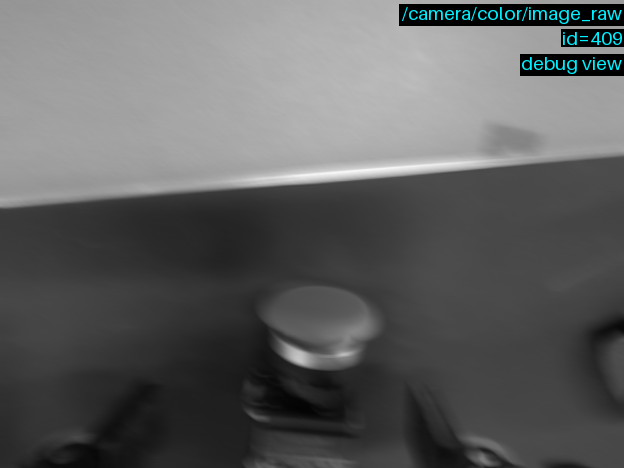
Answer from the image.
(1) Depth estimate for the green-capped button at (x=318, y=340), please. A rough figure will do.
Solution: Approximately 15 cm.
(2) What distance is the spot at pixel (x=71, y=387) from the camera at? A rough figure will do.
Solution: Approximately 16 cm.
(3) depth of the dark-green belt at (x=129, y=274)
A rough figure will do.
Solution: Approximately 16 cm.
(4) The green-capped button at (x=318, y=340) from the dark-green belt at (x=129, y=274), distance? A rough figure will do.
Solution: Approximately 7 cm.
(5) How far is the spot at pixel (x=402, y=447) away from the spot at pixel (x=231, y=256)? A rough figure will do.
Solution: Approximately 11 cm.
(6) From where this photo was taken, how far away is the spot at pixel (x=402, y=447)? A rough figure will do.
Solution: Approximately 17 cm.
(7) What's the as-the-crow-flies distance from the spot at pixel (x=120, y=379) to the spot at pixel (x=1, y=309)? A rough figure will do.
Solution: Approximately 5 cm.
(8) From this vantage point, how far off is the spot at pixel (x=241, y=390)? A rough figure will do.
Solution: Approximately 17 cm.
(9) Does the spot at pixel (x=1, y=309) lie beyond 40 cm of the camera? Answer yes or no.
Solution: No.
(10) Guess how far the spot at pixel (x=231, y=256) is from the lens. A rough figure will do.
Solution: Approximately 16 cm.
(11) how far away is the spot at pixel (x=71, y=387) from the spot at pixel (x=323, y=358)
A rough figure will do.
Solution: Approximately 10 cm.
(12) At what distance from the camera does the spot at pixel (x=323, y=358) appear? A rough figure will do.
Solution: Approximately 15 cm.
